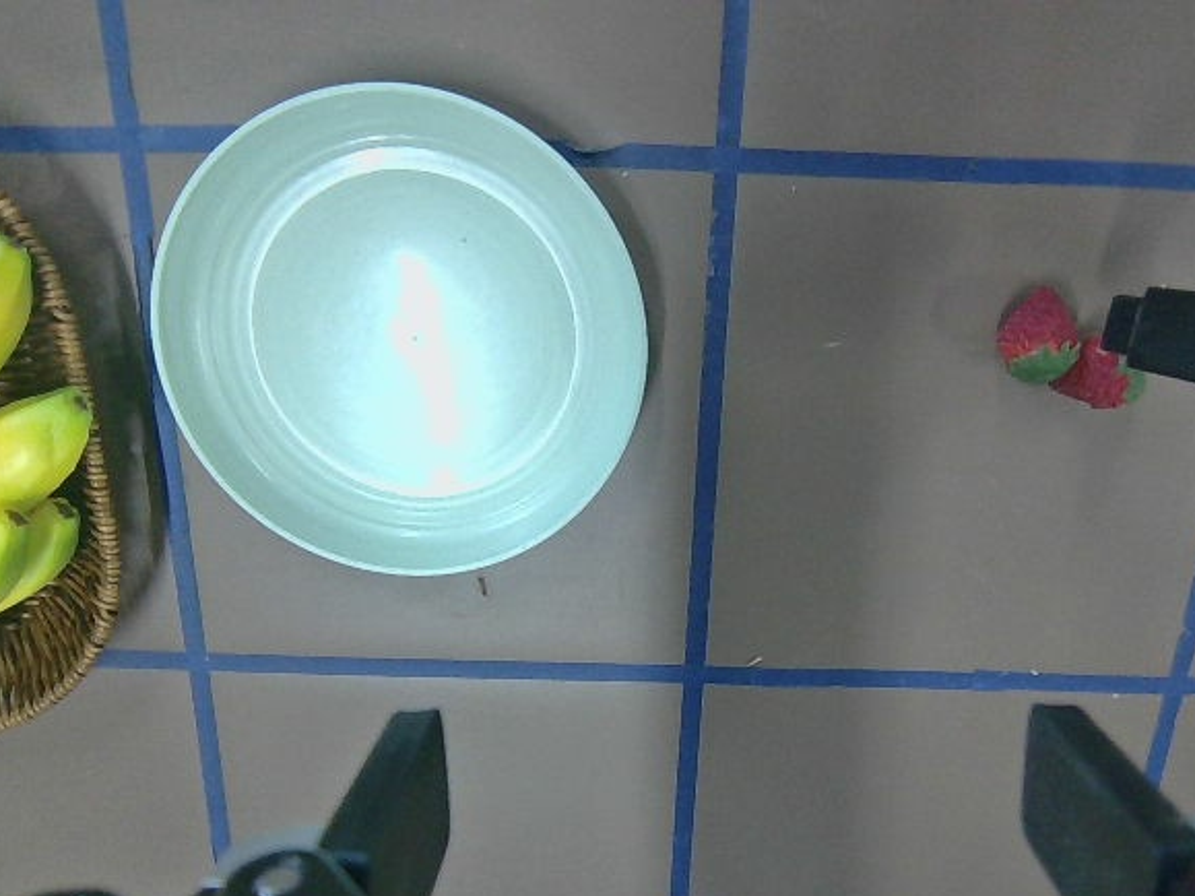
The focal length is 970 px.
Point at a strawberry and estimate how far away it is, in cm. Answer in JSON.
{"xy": [1035, 339], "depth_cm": 38.9}
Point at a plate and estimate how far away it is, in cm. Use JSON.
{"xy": [403, 339], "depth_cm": 40.3}
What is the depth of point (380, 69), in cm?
37.4
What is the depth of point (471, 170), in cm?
37.7
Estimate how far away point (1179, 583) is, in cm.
45.7
